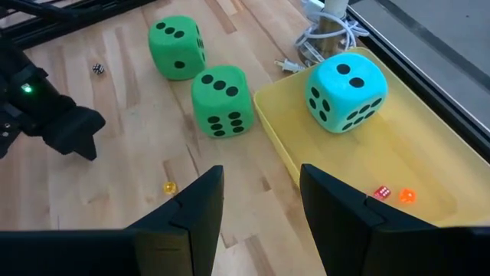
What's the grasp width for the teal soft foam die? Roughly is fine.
~10 cm
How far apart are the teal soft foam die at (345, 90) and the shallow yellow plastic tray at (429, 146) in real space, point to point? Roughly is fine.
~14 cm
